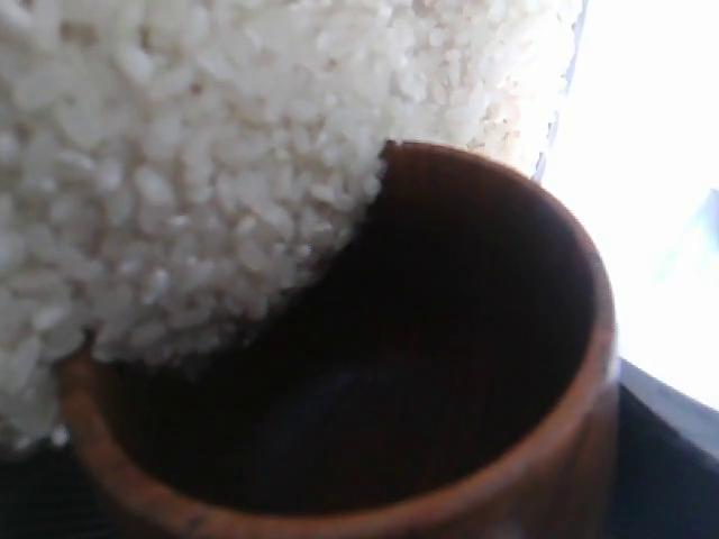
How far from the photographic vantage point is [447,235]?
11.6cm

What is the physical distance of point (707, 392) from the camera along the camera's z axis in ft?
2.038

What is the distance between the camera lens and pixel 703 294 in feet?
2.257

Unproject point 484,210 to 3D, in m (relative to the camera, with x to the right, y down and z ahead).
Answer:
(0.025, -0.007, 0.109)

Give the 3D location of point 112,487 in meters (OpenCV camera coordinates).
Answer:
(-0.028, 0.027, 0.064)

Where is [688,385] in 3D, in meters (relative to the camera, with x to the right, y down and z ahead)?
(0.369, 0.154, 0.625)

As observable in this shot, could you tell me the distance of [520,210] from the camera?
10.3cm

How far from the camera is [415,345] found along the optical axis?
13.1 cm

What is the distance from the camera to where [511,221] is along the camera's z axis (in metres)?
0.105

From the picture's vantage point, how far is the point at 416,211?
117mm

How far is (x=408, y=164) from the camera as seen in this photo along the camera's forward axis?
11.3cm

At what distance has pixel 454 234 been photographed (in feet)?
0.380
